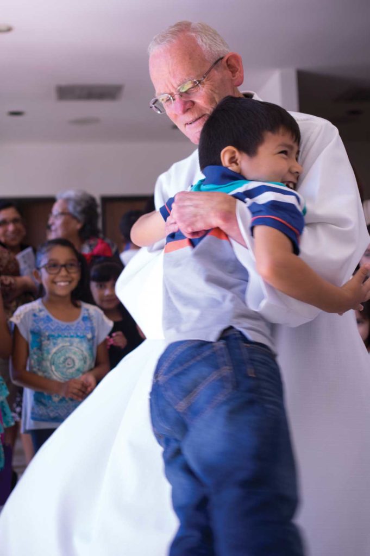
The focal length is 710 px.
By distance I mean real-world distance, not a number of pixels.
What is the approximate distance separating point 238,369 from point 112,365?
2334 millimetres

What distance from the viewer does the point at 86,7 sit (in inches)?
194

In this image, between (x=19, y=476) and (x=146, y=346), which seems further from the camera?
(x=19, y=476)

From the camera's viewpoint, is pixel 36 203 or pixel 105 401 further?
pixel 36 203

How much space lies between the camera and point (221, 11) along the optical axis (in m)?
5.06

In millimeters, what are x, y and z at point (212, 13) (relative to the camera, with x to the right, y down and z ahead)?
(200, -1907, 5113)

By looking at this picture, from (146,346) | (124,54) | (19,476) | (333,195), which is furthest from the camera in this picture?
(124,54)

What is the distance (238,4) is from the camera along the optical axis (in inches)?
195

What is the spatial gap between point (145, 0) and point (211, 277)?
3.99 meters

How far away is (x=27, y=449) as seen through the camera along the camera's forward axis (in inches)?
133

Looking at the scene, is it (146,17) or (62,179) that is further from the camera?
(62,179)

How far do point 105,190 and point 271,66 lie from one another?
3.94 metres

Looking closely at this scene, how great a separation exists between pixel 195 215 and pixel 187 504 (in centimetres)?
53

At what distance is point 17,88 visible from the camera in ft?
22.7

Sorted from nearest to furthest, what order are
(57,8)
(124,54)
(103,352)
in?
(103,352) < (57,8) < (124,54)

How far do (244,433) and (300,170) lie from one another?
55 centimetres

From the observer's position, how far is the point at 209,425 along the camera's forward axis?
118 centimetres

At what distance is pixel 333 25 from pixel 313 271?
470 cm

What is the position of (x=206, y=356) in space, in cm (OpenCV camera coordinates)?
(4, 14, 124)

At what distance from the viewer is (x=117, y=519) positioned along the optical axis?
5.41ft

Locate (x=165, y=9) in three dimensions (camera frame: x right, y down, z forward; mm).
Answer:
(-134, -1897, 5016)

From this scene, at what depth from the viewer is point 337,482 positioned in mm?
1537

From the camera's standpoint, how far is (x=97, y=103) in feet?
24.7
